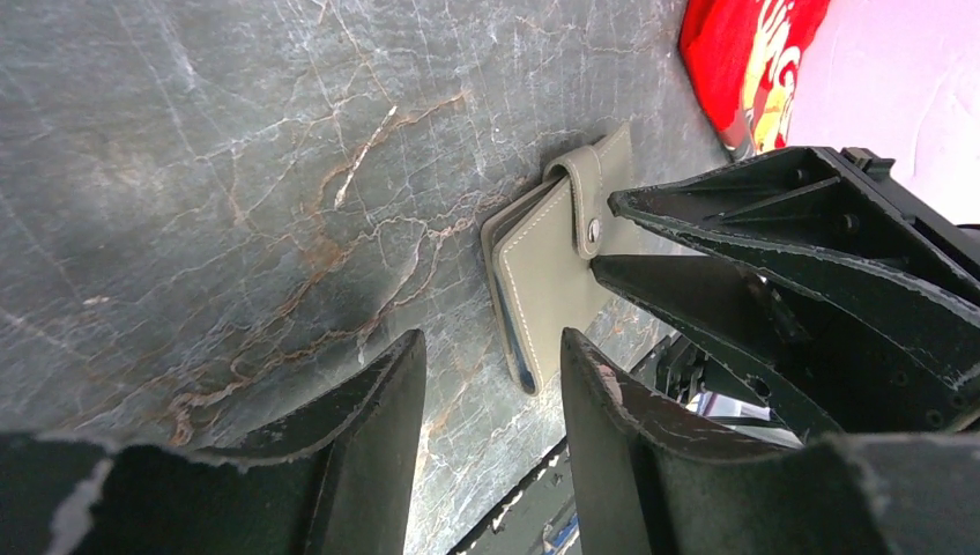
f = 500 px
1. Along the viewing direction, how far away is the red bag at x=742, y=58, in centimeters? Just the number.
37.4
